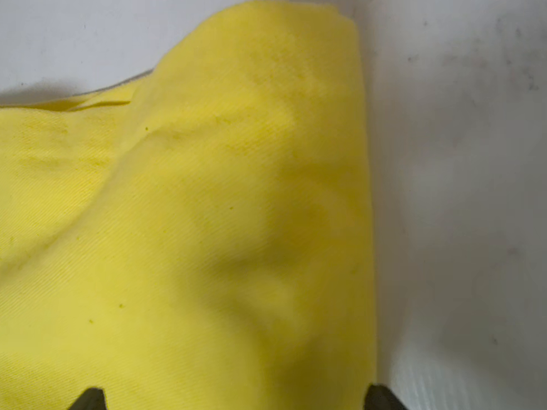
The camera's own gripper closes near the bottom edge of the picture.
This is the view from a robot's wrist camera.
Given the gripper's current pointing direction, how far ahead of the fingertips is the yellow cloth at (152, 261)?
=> Approx. 4.5 centimetres.
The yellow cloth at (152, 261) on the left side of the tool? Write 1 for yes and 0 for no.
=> 1
